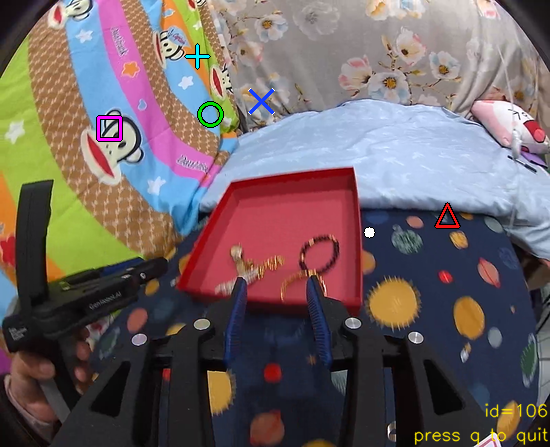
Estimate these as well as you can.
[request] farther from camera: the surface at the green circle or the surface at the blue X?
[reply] surface at the blue X
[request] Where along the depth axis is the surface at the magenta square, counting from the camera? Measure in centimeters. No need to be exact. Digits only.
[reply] 39
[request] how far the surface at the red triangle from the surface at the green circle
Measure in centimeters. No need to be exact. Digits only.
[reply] 81
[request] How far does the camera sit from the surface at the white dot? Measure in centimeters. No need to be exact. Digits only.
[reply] 32
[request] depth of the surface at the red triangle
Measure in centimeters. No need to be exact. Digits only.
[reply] 30
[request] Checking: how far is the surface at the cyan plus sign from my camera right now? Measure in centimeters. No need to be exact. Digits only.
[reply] 66
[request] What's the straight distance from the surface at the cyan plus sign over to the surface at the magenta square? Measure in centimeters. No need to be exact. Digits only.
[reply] 57
